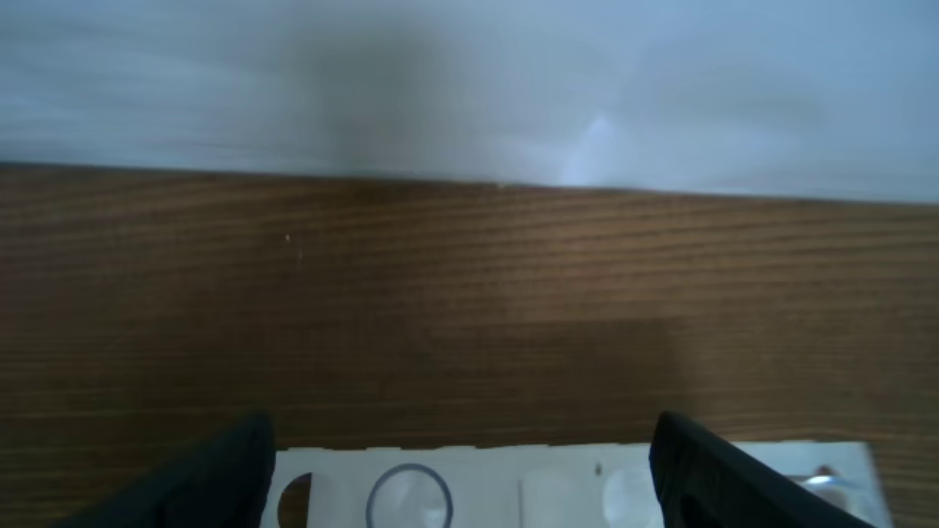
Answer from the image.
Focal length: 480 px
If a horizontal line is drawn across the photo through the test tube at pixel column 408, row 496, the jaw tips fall above it.
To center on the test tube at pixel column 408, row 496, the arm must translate left.
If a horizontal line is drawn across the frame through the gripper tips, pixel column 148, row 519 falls below it.
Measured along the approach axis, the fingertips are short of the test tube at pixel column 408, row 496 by 6.5 centimeters.
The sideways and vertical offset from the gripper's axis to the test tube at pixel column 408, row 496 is 2.6 centimeters to the left and 10.4 centimeters down.
